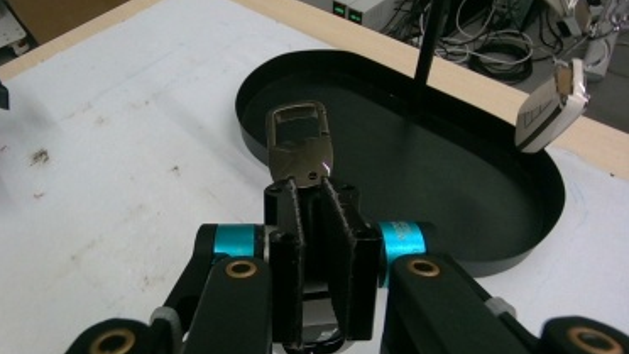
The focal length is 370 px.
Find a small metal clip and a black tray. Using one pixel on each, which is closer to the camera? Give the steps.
Small metal clip: at (311, 161), depth ≈ 12.9 cm
Black tray: at (435, 166), depth ≈ 32.7 cm
Comparison: 12.9 < 32.7
Closer: small metal clip
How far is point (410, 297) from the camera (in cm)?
6.3
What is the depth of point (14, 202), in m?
0.356
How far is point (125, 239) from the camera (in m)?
0.315
